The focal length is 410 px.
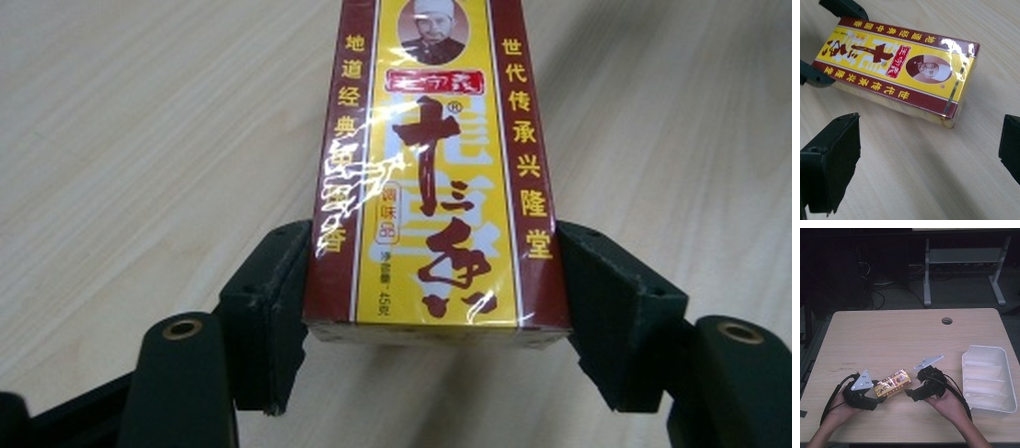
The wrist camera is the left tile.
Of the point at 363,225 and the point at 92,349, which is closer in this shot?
the point at 363,225

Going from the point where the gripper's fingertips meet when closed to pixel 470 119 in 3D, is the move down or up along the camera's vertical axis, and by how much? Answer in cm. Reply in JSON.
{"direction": "up", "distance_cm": 3.1}

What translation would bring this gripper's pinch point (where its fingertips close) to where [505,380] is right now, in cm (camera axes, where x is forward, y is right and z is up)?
(1.5, 2.5, -4.2)

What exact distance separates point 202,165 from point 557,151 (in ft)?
0.505

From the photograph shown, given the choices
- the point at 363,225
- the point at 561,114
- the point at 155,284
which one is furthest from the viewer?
the point at 561,114

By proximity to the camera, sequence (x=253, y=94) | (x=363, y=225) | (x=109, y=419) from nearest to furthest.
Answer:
(x=109, y=419)
(x=363, y=225)
(x=253, y=94)

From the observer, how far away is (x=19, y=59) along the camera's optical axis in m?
0.229

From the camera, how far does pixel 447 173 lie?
0.285ft

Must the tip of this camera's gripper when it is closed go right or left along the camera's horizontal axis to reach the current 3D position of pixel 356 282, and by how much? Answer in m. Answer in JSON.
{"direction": "left", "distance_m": 0.017}

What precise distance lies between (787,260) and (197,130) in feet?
0.791

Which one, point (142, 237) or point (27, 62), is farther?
point (27, 62)

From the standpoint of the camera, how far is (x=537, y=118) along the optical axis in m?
0.093

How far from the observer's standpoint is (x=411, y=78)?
98 millimetres

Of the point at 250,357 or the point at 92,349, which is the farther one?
the point at 92,349

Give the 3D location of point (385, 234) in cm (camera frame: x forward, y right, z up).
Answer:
(8.1, -0.2, -0.2)

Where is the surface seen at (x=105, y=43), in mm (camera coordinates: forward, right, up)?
(229, -166, 103)

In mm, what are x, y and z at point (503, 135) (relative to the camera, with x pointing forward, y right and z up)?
(91, 24, 20)

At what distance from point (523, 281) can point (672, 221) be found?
105 millimetres

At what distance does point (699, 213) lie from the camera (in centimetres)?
14.9

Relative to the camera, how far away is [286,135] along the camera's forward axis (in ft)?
0.606

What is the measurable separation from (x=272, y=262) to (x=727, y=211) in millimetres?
163

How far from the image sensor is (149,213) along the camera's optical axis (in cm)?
17.1

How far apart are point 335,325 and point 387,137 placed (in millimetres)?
42

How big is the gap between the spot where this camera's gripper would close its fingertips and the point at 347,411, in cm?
6.0

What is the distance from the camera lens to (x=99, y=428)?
2.38 inches

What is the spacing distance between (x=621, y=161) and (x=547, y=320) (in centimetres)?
11.5

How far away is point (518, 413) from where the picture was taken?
123mm
